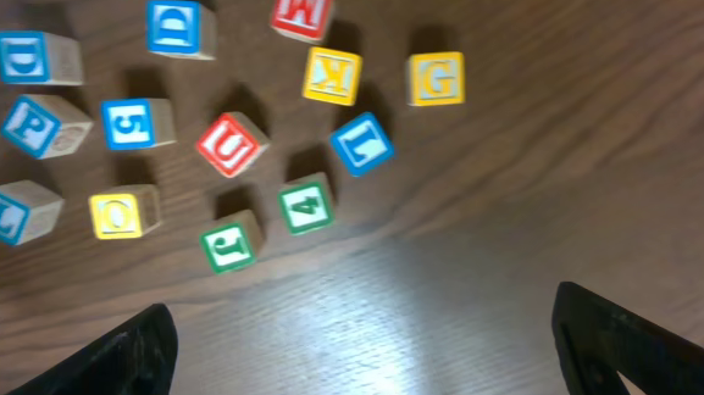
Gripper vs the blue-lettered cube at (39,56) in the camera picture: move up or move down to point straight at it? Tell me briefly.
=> Up in the wrist-cam view.
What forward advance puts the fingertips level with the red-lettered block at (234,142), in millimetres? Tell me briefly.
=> Approx. 162 millimeters.
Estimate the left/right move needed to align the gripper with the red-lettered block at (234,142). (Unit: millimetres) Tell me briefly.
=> 73 millimeters to the left.
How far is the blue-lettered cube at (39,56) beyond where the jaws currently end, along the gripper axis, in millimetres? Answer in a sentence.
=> It's 175 millimeters.
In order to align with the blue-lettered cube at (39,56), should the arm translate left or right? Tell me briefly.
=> left
